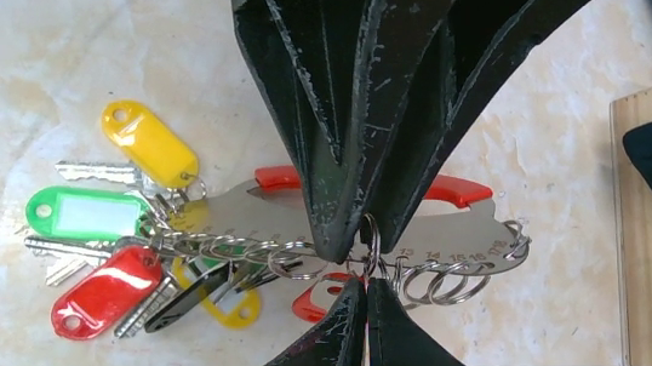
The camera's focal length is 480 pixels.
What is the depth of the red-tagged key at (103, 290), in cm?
19.9
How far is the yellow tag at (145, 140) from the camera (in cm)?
21.0
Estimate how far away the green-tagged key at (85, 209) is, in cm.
21.1
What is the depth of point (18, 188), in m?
0.196
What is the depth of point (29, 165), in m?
0.199
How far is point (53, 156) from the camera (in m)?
0.203
